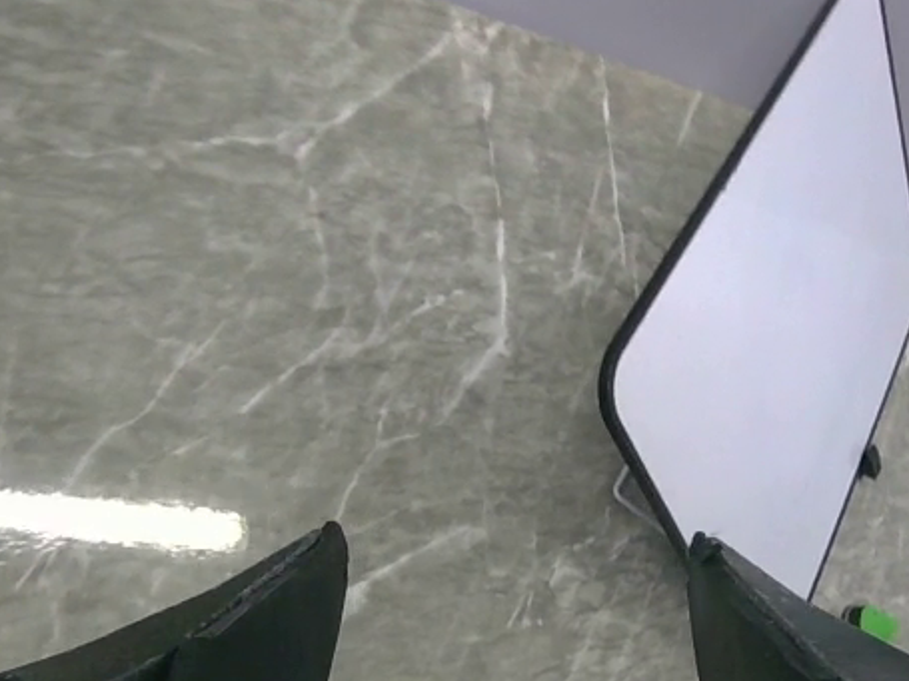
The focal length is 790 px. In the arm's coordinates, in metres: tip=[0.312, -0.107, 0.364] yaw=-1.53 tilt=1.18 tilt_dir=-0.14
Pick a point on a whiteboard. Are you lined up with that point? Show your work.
Whiteboard: at (752, 364)
Where the gripper would land if it went straight down: (300, 625)
Error right in the picture ≈ 0.212 m
Error up in the picture ≈ 0.143 m
Picture right, in the arm's axes = (cos(yaw), sin(yaw)) = (cos(-1.53), sin(-1.53)) = (0.041, -0.999)
Picture up, in the arm's axes = (-sin(yaw), cos(yaw)) = (0.999, 0.041)
Move = error right × picture right + error up × picture up = 0.212 × (0.041, -0.999) + 0.143 × (0.999, 0.041) = (0.152, -0.206) m
Goal = tip + move = (0.312, -0.107) + (0.152, -0.206) = (0.464, -0.313) m
Distance to move = √(0.152² + (-0.206)²) = 0.256 m
Lined up (within 0.02 m)? 0.256 ≥ 0.02, so no
